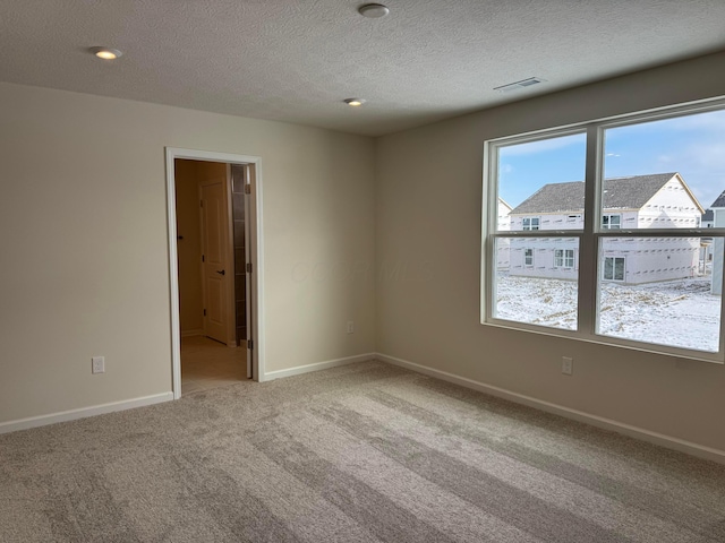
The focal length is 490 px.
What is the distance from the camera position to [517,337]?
393 centimetres

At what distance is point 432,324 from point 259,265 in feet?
5.60

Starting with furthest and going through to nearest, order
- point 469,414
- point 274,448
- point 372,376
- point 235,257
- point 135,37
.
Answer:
point 235,257, point 372,376, point 469,414, point 274,448, point 135,37

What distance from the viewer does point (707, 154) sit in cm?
295

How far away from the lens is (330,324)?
5004 millimetres

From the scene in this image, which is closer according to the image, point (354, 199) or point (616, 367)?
point (616, 367)

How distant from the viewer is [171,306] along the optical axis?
4.02m

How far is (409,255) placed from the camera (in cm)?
486

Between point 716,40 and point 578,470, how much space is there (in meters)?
2.47

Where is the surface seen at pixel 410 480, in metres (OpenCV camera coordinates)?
(0.27, 1.16, 2.71)

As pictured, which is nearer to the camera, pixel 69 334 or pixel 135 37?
pixel 135 37

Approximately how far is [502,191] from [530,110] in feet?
2.24

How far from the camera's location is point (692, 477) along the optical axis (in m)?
2.72

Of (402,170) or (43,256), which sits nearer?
(43,256)

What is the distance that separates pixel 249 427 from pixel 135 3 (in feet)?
8.66

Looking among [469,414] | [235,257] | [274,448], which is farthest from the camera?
[235,257]

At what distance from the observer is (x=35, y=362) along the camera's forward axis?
345 centimetres

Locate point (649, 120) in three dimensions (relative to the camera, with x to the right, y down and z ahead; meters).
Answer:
(1.88, -0.99, 3.19)

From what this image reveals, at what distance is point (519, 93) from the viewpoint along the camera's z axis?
358cm

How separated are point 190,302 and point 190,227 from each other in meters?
1.01

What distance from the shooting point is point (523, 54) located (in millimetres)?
2803

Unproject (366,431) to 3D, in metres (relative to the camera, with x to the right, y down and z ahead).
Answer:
(0.03, 1.11, 3.38)

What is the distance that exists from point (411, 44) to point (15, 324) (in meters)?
3.19
